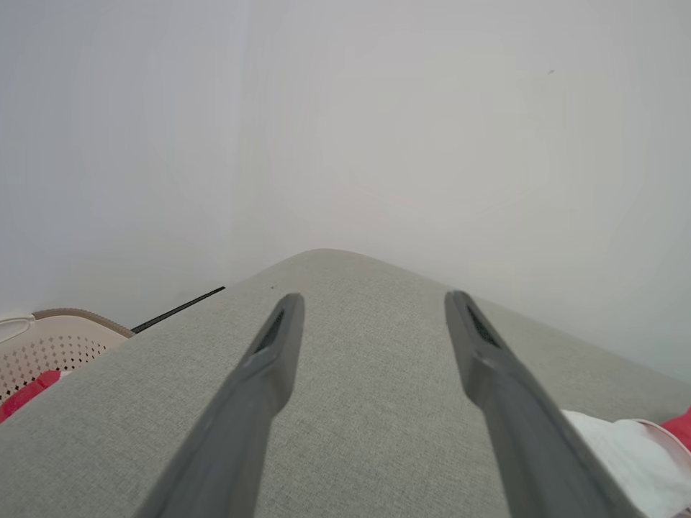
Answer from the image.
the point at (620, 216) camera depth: 0.520 m.
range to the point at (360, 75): 0.613 m.
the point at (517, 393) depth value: 0.065 m.
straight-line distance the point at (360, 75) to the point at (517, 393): 0.650 m.
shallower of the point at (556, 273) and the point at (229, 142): The point at (556, 273).
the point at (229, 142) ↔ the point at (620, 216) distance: 0.771 m.
